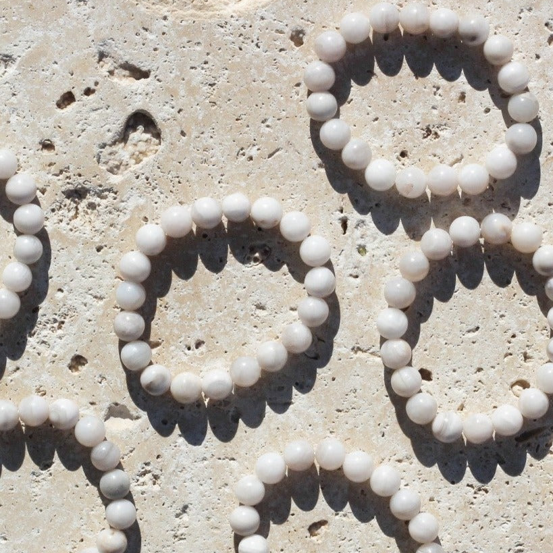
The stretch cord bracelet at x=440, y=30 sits 428 mm from the camera.
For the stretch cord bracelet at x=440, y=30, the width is 69 mm.
